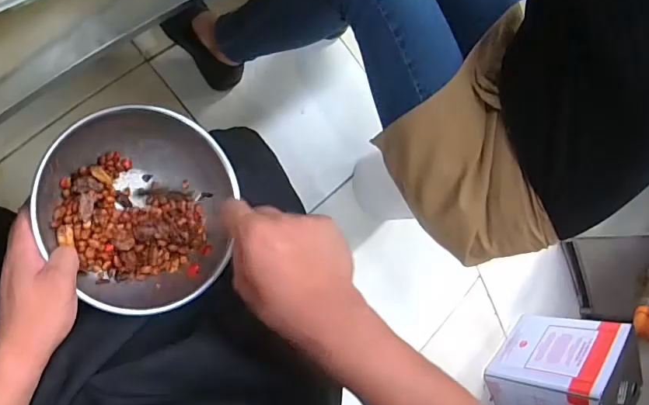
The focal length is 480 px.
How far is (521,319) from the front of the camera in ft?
4.096

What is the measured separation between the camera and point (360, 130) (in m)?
0.995

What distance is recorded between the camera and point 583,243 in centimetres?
136.5

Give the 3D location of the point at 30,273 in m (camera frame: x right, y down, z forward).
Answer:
(-0.222, 0.051, 0.312)

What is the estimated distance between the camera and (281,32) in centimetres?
60.8

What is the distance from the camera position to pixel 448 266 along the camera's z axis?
1.069 meters

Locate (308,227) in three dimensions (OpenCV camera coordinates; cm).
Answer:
(-1.2, 1.9, 36.0)

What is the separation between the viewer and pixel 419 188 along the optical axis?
619 mm

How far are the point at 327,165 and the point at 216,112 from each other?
0.775 feet

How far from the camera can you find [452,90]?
0.557 metres

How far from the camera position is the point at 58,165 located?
1.263ft

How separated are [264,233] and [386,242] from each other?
2.163 feet

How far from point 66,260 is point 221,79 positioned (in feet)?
1.802

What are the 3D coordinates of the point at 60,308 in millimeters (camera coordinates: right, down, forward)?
(-201, 80, 320)

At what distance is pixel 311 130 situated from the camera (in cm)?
93.6

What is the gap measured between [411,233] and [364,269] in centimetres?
13.0
